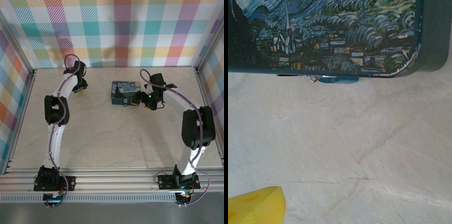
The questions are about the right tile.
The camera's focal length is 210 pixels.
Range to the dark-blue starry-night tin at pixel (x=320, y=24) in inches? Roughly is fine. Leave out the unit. 4
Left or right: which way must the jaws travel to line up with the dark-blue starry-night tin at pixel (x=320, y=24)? left
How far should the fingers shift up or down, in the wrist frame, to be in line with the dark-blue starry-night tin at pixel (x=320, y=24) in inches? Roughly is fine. up by 3
